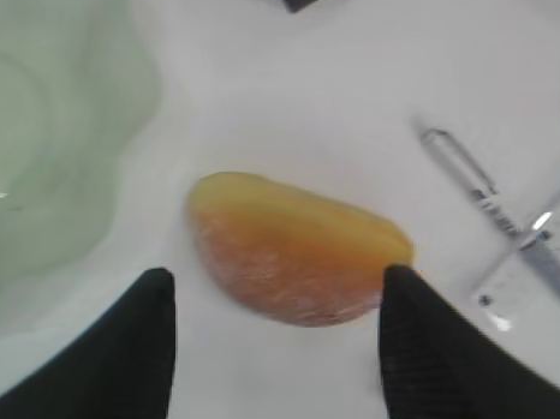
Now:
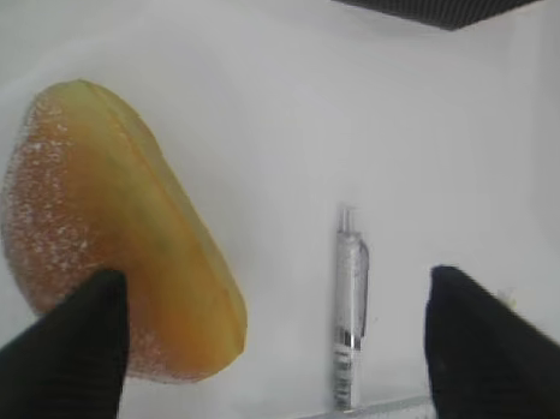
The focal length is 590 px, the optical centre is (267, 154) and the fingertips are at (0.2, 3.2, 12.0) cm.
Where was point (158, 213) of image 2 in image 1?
[296, 210]
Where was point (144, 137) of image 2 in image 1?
[255, 179]
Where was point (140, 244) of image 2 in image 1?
[302, 233]
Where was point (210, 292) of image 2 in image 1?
[362, 229]
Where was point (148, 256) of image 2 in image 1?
[311, 236]
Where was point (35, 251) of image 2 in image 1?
[252, 279]
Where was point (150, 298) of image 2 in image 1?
[331, 256]
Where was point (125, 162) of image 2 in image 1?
[257, 199]
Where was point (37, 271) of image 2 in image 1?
[262, 289]
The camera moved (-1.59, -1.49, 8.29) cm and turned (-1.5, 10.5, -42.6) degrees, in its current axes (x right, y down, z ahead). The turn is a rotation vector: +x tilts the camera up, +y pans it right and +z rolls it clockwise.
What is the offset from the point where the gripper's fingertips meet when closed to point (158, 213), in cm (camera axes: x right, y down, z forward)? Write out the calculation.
In image 1: (296, 210)
Lens distortion: small
Without the rotation = (296, 210) rotated by (1.5, -10.5, 42.6) degrees = (156, 163)
Parallax in y = 163 − 213 = -50 px
Pixels from centre = 163 − 154 = 9 px
Depth = (focal length × move down − pixels from centre × move ahead) / parallax = (590 × (-1.49) − 9 × 8.29) / (-50) = (-879.1 − 74.61) / (-50) = -953.71 / (-50) = 19.1 cm
Right of the camera = (x − centre x) × depth / focal length = (158 − 267) × 19.1 / 590 = -3.5 cm
Down from the camera = (y − centre y) × depth / focal length = (213 − 154) × 19.1 / 590 = 1.9 cm
Offset = (right, down, depth) − fingertips = (-3.5, 1.9, 19.1) − (0.2, 3.2, 12.0) = (-3.7, -1.3, 7.1) cm
Would the fingertips close on that exact spot? no
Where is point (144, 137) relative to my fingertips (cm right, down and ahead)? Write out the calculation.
In image 1: (255, 179)
Lens distortion: small
Without the rotation = (255, 179) rotated by (1.5, -10.5, 42.6) degrees = (146, 111)
Parallax in y = 111 − 137 = -26 px
Pixels from centre = 111 − 154 = -43 px
Depth = (focal length × move down − pixels from centre × move ahead) / parallax = (590 × (-1.49) − (-43) × 8.29) / (-26) = (-879.1 − (-356.47)) / (-26) = -522.63 / (-26) = 20.1 cm
Right of the camera = (x − centre x) × depth / focal length = (144 − 267) × 20.1 / 590 = -4.2 cm
Down from the camera = (y − centre y) × depth / focal length = (137 − 154) × 20.1 / 590 = -0.6 cm
Offset = (right, down, depth) − fingertips = (-4.2, -0.6, 20.1) − (0.2, 3.2, 12.0) = (-4.4, -3.8, 8.1) cm
Would the fingertips close on that exact spot? no
